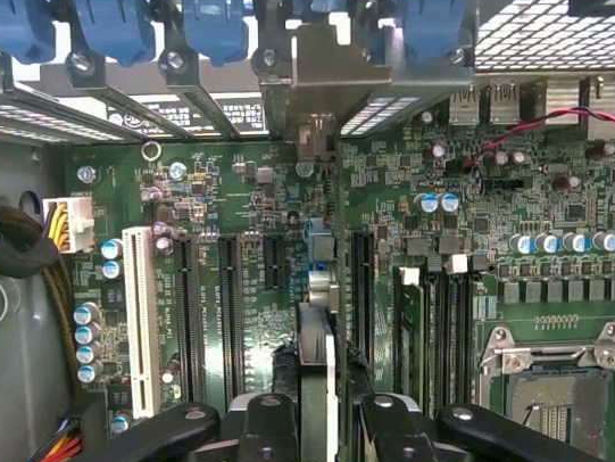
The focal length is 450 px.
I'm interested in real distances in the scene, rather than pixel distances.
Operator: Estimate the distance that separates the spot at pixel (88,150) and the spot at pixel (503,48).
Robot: 17.3 centimetres
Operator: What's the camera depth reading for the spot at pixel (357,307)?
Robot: 21.2 centimetres
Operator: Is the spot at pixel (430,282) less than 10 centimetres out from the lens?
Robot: nope
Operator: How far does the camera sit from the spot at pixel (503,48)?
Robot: 14.4 centimetres
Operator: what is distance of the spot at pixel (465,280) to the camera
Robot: 21.3 centimetres
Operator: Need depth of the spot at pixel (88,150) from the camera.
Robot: 19.9 centimetres
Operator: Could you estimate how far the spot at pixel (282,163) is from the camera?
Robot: 20.6 centimetres
